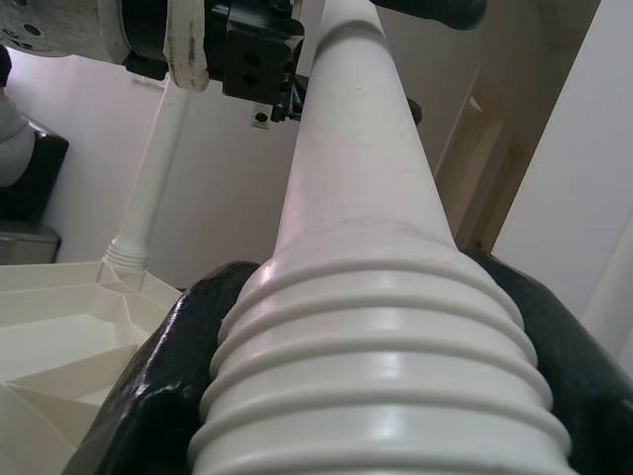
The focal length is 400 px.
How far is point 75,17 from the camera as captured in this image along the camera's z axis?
142 mm

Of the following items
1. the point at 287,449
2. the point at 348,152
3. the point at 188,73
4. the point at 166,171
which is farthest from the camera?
the point at 166,171

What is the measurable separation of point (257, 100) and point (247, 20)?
29 millimetres

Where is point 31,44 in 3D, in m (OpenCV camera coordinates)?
(-0.112, -0.074, 0.158)

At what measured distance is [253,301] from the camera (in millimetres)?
64

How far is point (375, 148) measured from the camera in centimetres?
8.0

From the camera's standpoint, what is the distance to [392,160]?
0.256 ft

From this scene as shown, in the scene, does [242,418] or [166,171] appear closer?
[242,418]

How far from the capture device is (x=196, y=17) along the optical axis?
0.12 metres

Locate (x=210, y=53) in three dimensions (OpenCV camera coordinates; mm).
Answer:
(-36, -60, 134)

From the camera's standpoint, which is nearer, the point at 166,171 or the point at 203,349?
the point at 203,349

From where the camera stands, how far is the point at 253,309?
64 millimetres

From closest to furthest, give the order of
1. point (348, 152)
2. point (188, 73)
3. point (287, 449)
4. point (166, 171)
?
point (287, 449), point (348, 152), point (188, 73), point (166, 171)

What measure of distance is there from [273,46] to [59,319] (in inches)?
18.52

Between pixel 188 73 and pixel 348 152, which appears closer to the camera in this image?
pixel 348 152

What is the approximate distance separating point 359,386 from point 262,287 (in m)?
0.02

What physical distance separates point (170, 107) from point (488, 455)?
0.71m

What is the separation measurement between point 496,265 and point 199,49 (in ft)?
0.36

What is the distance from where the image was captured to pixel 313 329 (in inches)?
2.41

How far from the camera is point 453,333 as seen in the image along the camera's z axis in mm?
60

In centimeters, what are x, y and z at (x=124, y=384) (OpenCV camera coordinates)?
(-3.1, 2.4, 6.3)

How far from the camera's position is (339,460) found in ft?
0.16
